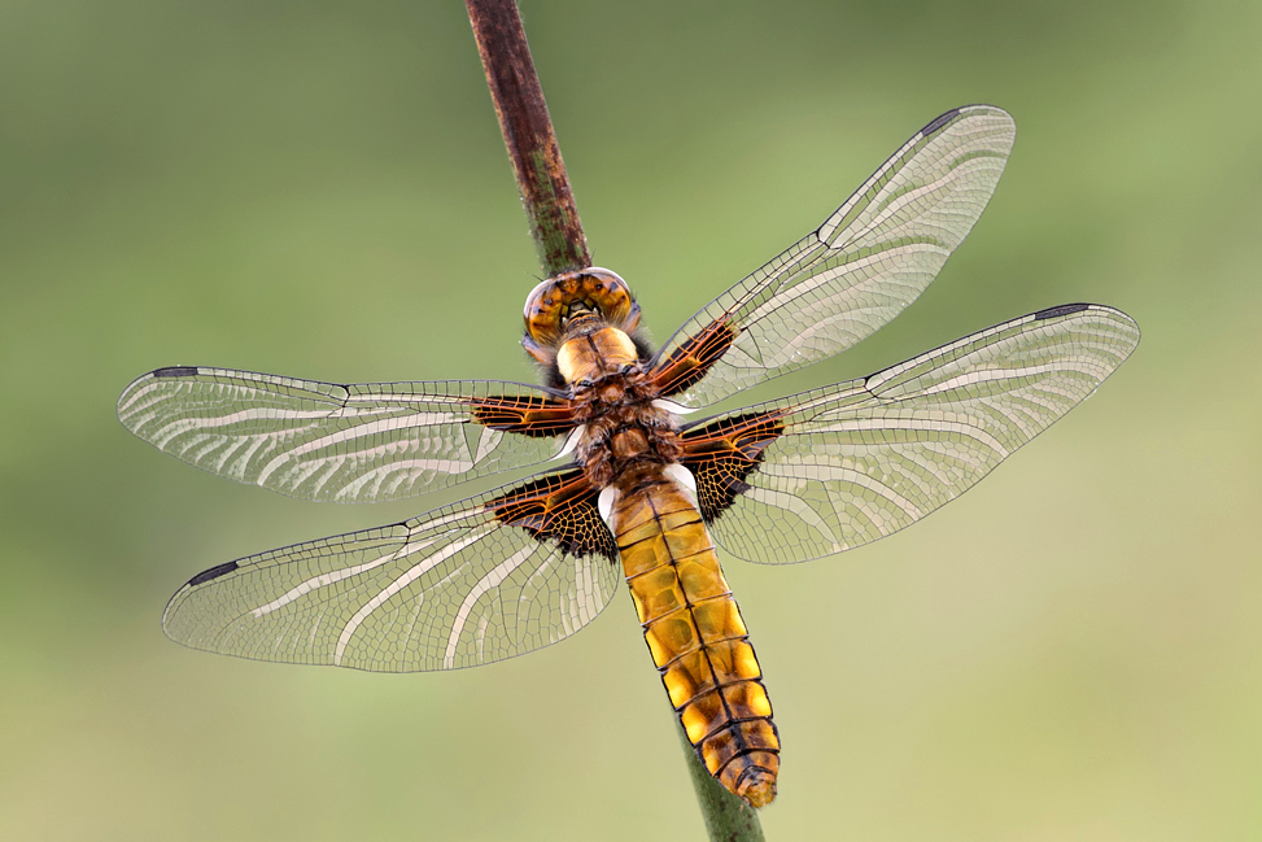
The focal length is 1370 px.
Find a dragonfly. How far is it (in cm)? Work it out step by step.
Location: (638, 456)
Edge pixels: (167, 606), (1131, 321)
Span in the image = √((1131 − 167)² + (606 − 321)²) = 1005 px
Real span ≈ 7.0 cm
Depth = focal length × real span ÷ span in the image = 1370 × 7.0 ÷ 1005 = 9.5 cm
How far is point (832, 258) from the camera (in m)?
0.098
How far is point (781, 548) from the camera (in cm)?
9.7
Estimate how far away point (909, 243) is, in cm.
9.9
